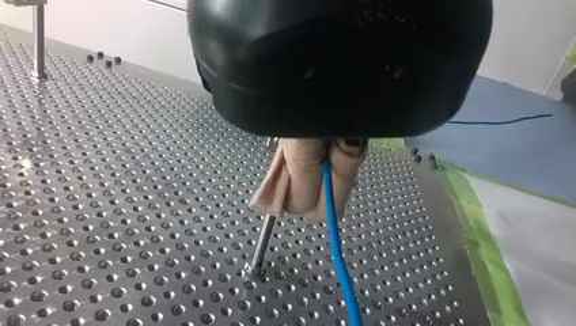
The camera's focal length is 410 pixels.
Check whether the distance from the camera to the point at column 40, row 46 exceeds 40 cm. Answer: Yes.
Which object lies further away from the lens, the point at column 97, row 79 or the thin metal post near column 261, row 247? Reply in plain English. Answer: Of the point at column 97, row 79 and the thin metal post near column 261, row 247, the more distant from the viewpoint is the point at column 97, row 79.
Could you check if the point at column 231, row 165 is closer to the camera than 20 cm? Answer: No.
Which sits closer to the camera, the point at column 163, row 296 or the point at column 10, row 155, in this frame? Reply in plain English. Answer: Out of the point at column 163, row 296 and the point at column 10, row 155, closest to the camera is the point at column 163, row 296.
